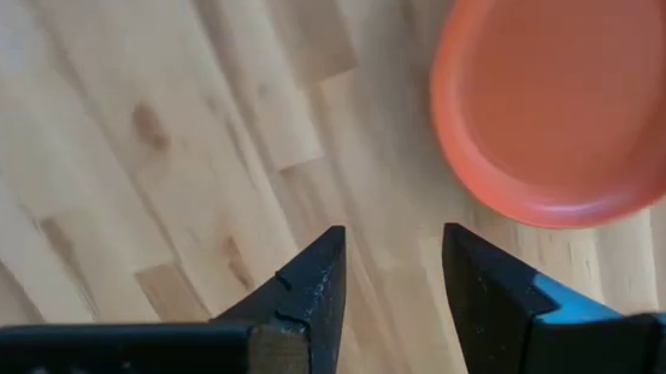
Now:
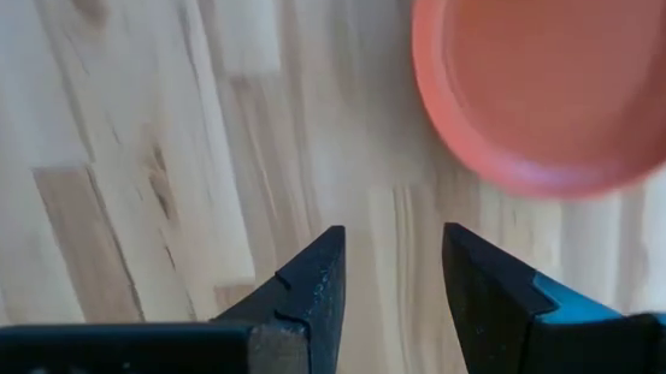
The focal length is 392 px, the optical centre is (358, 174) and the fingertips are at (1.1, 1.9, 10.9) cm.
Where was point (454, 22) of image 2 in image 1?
[468, 86]
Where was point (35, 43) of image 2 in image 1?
[116, 175]
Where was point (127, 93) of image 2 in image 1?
[196, 200]
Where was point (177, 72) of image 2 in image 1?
[234, 175]
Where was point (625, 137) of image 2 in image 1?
[642, 165]
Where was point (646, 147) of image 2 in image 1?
[661, 168]
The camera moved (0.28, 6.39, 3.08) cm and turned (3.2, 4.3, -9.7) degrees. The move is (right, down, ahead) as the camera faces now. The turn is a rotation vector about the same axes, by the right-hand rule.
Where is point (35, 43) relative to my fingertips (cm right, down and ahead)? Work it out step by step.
Same point in image 1: (116, 175)
Lens distortion: small
Corrected for the turn = (116, 175) rotated by (-3.2, -4.3, 9.7) degrees = (75, 152)
Disparity in y = 152 − 43 = 109 px
Pixels from centre = 152 − 174 = -22 px
Depth = (focal length × move down − pixels from centre × move ahead) / disparity = (392 × 6.39 − (-22) × 3.08) / 109 = (2504.88 − (-67.76)) / 109 = 2572.64 / 109 = 23.6 cm
Right of the camera ≈ -19.8 cm
Down from the camera ≈ -8.0 cm
Offset = (right, down, depth) − fingertips = (-19.8, -8.0, 23.6) − (1.1, 1.9, 10.9) = (-20.9, -9.9, 12.7) cm
If I closed now, would that point be between the fingertips? no
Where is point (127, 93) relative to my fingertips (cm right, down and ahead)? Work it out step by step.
Same point in image 1: (196, 200)
Lens distortion: small
Corrected for the turn = (196, 200) rotated by (-3.2, -4.3, 9.7) degrees = (156, 192)
Disparity in y = 192 − 93 = 99 px
Pixels from centre = 192 − 174 = 18 px
Depth = (focal length × move down − pixels from centre × move ahead) / disparity = (392 × 6.39 − 18 × 3.08) / 99 = (2504.88 − 55.44) / 99 = 2449.44 / 99 = 24.7 cm
Right of the camera ≈ -14.8 cm
Down from the camera ≈ -5.2 cm
Offset = (right, down, depth) − fingertips = (-14.8, -5.2, 24.7) − (1.1, 1.9, 10.9) = (-15.9, -7.1, 13.8) cm
If I closed now, would that point be between the fingertips? no
